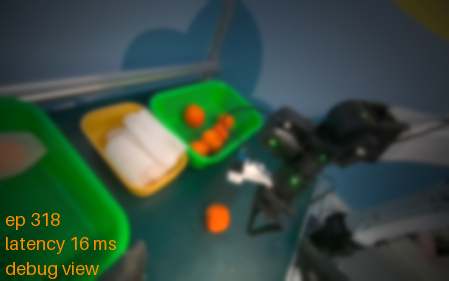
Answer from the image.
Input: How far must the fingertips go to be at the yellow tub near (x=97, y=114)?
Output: I estimate 0.439m.
